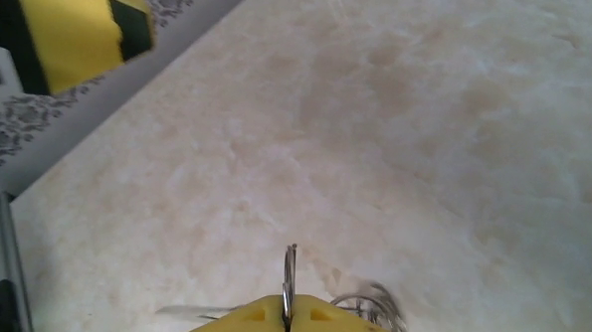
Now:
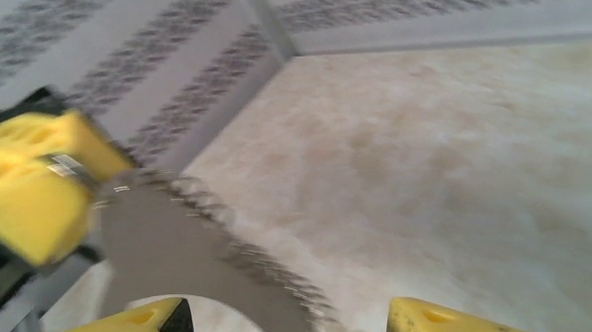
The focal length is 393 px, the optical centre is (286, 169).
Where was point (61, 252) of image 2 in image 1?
moved
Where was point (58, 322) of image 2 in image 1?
[29, 211]
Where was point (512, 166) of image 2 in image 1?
[564, 116]
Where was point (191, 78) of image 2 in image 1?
out of view
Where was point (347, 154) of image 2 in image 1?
[365, 70]
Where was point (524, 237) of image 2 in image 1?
[564, 203]
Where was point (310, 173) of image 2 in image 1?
[319, 86]
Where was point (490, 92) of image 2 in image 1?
[552, 19]
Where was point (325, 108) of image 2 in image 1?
[345, 10]
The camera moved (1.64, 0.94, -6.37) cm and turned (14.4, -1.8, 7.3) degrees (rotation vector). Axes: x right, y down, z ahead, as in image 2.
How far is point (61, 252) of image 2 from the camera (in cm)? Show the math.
Same point in image 1: it moved, so can't triangulate
Depth by eye ≈ 13.7 cm
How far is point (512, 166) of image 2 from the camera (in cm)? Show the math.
Same point in image 1: (564, 116)
Lens distortion: small
Corrected for the turn = (564, 116) rotated by (-14.4, 1.8, -7.3) degrees = (576, 179)
Parallax in x = 576 - 512 = 64 px
Pixels from centre = 576 - 286 = 290 px
Depth = (focal length * move right - pixels from centre * move ahead) / parallax = (393 * 1.64 - 290 * (-6.37)) / 64 = (644.52 - (-1847.3)) / 64 = 2491.82 / 64 = 38.9 cm
